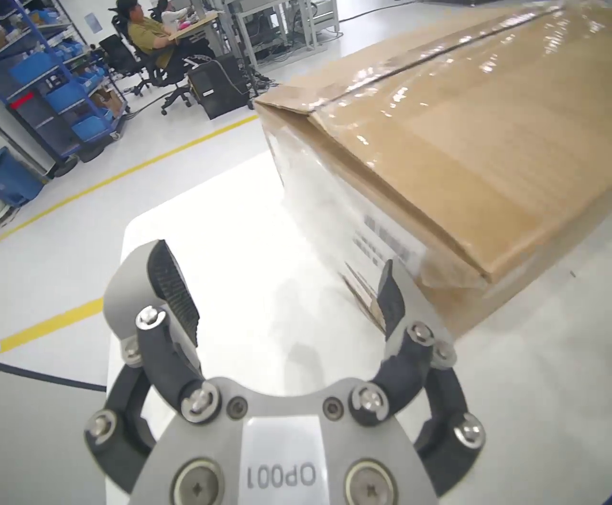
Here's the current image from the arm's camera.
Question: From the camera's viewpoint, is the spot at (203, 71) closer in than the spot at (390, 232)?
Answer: no

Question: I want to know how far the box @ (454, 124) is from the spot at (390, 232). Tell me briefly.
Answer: The box @ (454, 124) and the spot at (390, 232) sit about 6.4 cm from each other.

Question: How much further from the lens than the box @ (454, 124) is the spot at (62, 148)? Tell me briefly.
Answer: Subtracting the depth of the box @ (454, 124) from that of the spot at (62, 148) gives 254.5 cm.

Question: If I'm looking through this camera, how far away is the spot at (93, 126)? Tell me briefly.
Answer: Measured from the camera, the spot at (93, 126) is 261.7 cm away.

